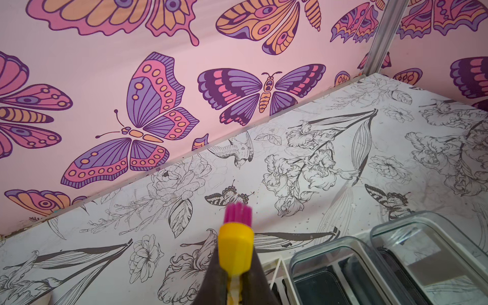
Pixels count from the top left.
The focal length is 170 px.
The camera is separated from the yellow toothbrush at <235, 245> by 2.7 inches.
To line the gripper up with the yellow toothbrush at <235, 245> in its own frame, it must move 1.0 inches up.
